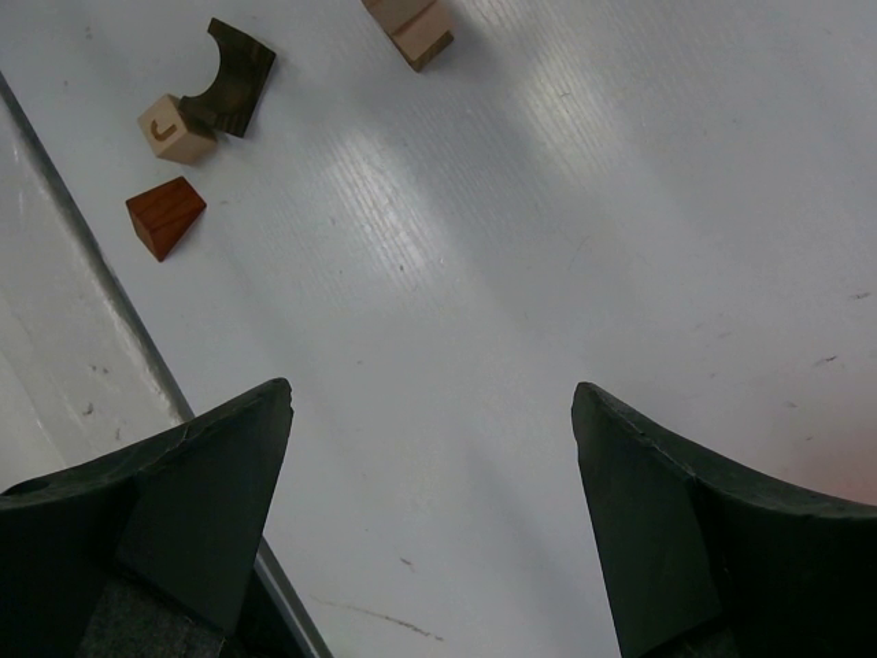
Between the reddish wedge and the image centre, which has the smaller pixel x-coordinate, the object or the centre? The object
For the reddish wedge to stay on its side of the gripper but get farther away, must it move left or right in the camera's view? Left
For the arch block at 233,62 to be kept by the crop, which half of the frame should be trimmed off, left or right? Right
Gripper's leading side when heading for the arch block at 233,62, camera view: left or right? Left
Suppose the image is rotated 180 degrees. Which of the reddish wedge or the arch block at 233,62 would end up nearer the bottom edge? The arch block
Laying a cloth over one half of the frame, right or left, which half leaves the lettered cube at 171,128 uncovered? Right
